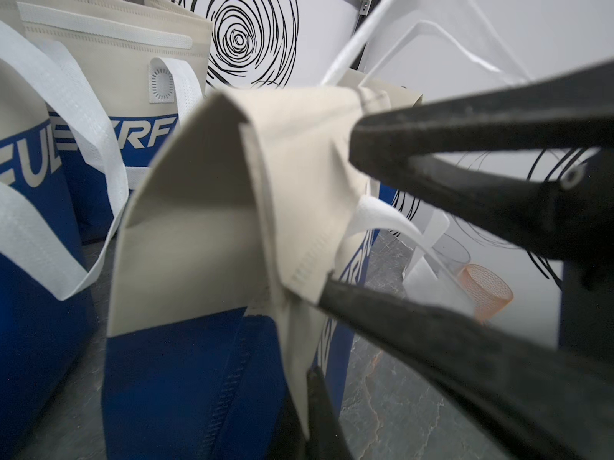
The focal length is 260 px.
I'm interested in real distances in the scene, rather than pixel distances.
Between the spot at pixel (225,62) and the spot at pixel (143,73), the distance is 42 cm.
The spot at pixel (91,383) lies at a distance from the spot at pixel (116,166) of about 19 cm.
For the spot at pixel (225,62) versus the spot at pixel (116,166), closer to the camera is the spot at pixel (116,166).
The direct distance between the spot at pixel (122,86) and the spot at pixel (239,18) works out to 44 cm.
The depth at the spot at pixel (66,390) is 21 cm.
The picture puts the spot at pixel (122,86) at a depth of 23 cm.
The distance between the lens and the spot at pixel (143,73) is 23 cm.
